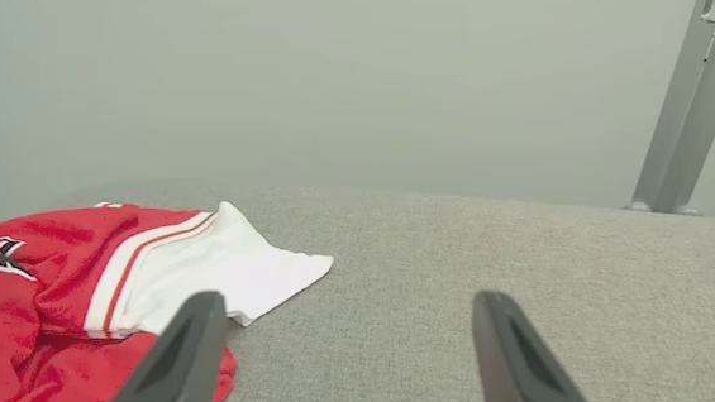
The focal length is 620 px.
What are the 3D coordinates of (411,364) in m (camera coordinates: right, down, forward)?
(0.029, 0.086, 0.318)

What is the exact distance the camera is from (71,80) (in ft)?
2.620

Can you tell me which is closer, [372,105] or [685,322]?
[685,322]

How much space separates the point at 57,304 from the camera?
0.308 metres

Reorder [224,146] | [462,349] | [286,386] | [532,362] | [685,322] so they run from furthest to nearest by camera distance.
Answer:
[224,146] > [685,322] > [462,349] > [286,386] > [532,362]

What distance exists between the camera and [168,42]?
2.530 feet

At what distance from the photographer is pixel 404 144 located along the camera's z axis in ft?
2.662

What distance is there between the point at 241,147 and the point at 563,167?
0.418 meters

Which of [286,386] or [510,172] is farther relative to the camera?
[510,172]

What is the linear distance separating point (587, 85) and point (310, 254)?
1.630 feet

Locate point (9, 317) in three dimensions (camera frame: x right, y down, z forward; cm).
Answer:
(-17.9, 6.0, 30.4)

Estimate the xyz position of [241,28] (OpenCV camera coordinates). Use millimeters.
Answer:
(-139, -204, 760)

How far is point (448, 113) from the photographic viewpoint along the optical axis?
31.09 inches

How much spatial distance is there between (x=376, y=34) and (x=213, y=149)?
0.259 meters

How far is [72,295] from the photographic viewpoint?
0.316 meters

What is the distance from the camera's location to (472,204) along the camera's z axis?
508mm

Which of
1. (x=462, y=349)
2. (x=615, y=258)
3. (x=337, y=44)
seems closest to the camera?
(x=462, y=349)

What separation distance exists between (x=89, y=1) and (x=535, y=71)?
1.764 feet

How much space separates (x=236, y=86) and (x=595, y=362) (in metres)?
0.588

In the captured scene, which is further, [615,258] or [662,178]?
[662,178]

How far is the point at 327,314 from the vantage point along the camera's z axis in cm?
35.2

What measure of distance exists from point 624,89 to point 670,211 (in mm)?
190

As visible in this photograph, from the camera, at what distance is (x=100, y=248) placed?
341mm
